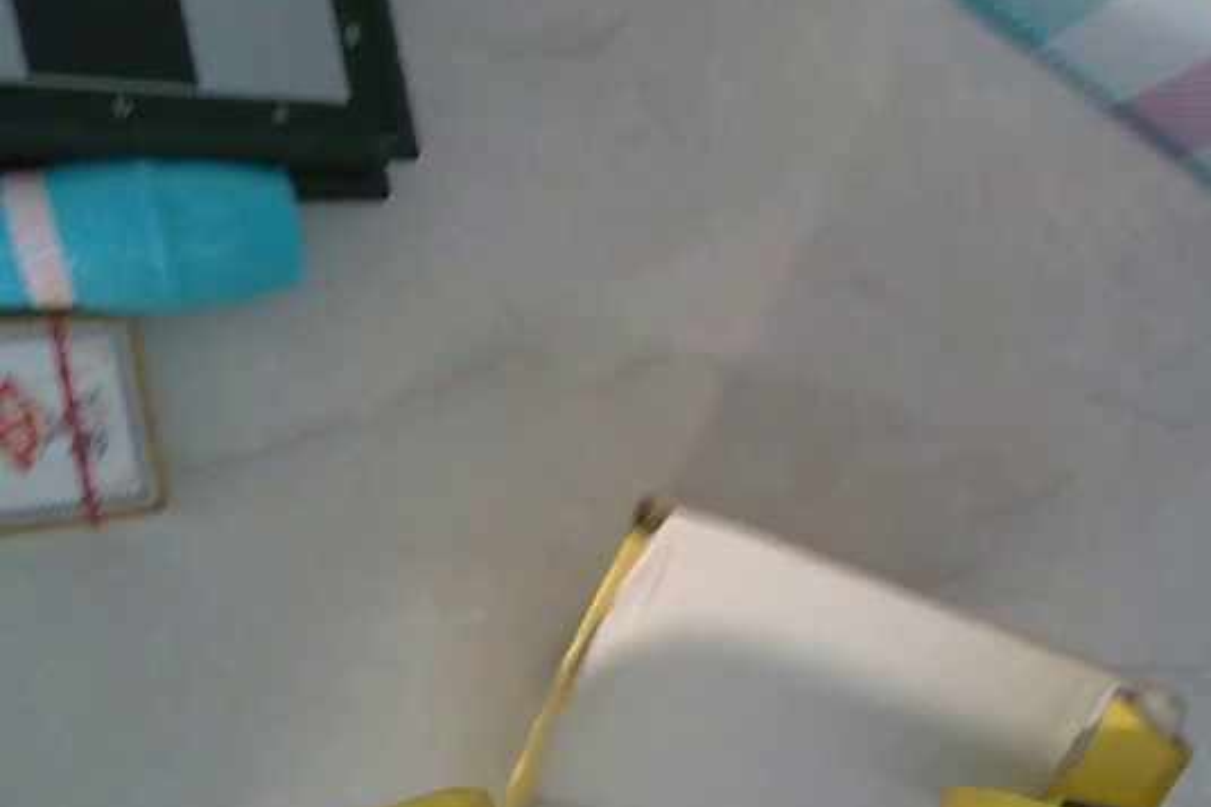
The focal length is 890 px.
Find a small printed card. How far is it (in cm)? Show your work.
Pixel: (77, 453)
Endpoints: (81, 319), (81, 521)
Size in the image = 521 - 319 = 202 px
True size: about 5.7 cm
Distance from the camera = focal length * true size / size in the image = 890 * 5.7 / 202 = 25.1 cm
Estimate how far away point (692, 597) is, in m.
0.28
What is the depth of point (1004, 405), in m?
0.50
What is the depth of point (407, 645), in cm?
31.4
